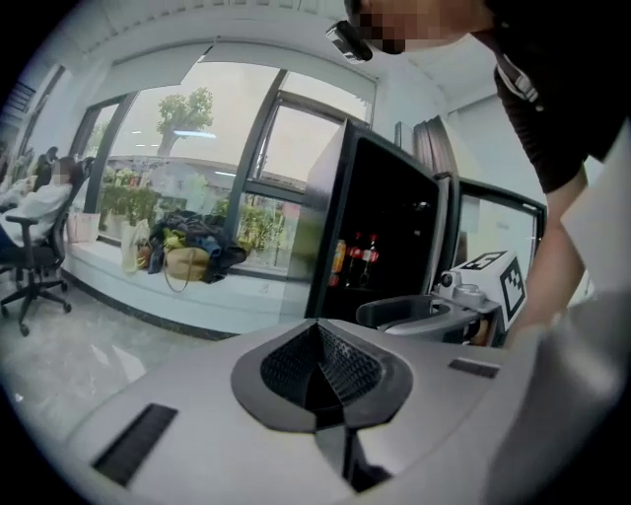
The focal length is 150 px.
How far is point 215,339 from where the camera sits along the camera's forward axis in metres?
0.762

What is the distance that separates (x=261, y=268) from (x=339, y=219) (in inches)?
38.81

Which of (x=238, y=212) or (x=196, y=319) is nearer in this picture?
(x=196, y=319)

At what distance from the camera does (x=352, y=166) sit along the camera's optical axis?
0.277m

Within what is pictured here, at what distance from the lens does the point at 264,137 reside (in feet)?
3.040

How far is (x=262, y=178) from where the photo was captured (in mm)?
1003

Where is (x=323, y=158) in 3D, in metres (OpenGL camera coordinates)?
(0.020, 0.258, -0.380)

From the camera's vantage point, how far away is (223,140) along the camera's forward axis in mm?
897

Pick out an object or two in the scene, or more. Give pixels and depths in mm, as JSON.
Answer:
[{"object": "black fridge", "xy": [385, 217], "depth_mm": 513}]

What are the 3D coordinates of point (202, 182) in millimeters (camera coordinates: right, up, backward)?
(-866, 507, -911)

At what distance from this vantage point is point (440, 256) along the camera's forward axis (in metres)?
0.371

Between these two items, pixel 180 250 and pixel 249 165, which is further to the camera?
pixel 249 165

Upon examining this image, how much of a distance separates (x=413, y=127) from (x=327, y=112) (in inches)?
28.37

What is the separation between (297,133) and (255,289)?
125.7 cm

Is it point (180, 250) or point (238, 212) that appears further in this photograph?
point (238, 212)

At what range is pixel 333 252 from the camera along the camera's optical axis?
0.289 metres

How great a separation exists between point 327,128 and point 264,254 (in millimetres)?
1228

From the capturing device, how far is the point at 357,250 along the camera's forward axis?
20.78 inches
